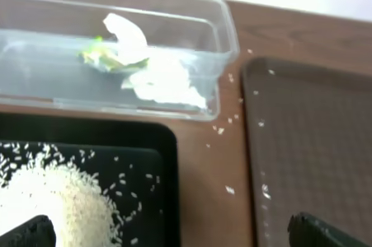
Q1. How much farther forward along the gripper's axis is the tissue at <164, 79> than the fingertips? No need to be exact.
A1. roughly 0.24 metres

